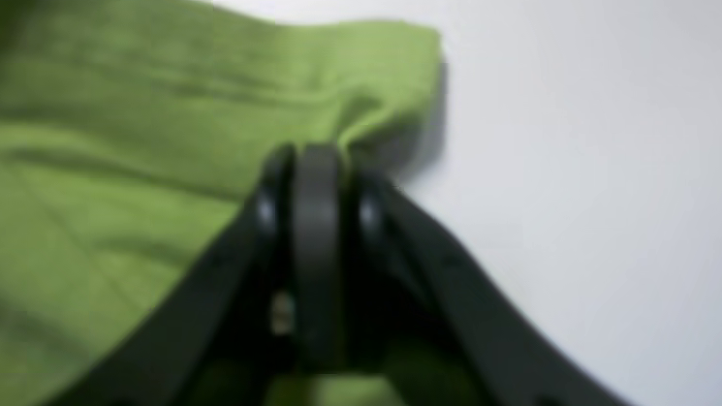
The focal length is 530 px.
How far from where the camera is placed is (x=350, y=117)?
0.117m

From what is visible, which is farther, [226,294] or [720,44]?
[720,44]

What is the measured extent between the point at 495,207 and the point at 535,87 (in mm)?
29

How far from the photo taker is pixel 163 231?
0.384ft

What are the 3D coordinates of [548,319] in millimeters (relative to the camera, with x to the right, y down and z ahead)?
(45, 28, 129)

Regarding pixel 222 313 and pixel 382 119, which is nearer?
pixel 222 313

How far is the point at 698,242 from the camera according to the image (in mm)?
128

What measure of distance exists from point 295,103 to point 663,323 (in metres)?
0.102

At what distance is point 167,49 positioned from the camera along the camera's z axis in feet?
0.388

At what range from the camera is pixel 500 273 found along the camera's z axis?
128 millimetres

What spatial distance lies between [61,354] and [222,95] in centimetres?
6.9

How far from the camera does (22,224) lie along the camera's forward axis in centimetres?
11.8

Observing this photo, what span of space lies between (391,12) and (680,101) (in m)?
0.070

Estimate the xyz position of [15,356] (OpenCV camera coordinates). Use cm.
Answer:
(-8.0, 3.5, 11.7)

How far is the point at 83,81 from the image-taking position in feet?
0.389

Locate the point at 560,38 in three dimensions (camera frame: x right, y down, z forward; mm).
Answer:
(45, -37, 125)

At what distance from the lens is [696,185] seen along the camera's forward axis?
0.127m

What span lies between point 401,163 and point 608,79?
5.1cm

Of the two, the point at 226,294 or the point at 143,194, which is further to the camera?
the point at 143,194

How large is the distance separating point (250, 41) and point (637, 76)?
0.088 m

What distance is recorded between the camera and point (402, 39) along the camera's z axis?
0.122 metres
